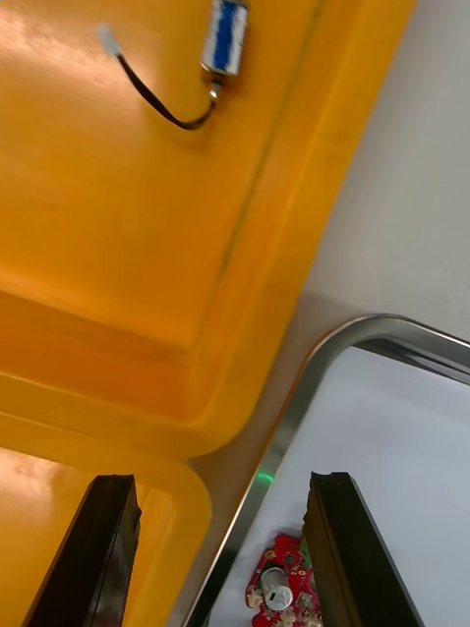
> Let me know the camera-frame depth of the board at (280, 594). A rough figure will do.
9 in
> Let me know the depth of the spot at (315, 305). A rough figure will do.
8 in
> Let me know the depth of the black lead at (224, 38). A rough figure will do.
6 in
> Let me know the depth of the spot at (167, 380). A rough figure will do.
7 in
